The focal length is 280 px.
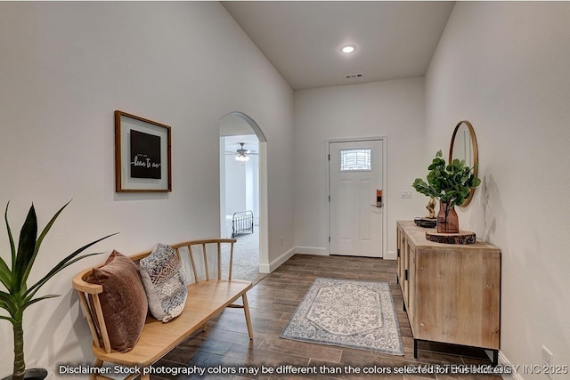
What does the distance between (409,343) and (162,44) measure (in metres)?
2.94

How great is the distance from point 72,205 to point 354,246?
14.2ft

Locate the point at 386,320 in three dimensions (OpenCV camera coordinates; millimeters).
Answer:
(912, 1182, 2561)

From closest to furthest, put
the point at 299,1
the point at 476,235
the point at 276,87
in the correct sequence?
the point at 476,235 < the point at 299,1 < the point at 276,87

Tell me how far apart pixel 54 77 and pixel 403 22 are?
10.7 ft

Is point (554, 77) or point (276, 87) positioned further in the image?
point (276, 87)

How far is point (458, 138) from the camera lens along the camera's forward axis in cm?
273

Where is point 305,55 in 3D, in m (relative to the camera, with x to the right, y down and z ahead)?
(0.27, -1.84, 3.88)

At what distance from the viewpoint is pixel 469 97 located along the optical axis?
7.95 ft

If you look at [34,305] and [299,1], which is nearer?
[34,305]

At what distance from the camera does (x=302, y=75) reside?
4555mm

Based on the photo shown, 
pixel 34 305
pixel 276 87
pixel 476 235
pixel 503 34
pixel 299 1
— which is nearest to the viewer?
pixel 34 305

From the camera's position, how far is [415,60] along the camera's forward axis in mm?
4059

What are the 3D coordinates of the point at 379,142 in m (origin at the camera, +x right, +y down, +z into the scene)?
(1.61, -0.80, 4.80)

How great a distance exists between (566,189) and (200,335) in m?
2.51

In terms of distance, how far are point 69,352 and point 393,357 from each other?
6.56 feet

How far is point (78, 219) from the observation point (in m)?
1.51

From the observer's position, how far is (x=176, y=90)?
224 cm

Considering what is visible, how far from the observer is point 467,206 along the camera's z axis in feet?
8.21

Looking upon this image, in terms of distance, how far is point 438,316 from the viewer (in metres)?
1.94

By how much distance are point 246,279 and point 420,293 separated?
2.30 metres

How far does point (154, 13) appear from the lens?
204 cm

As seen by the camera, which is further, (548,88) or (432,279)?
(432,279)
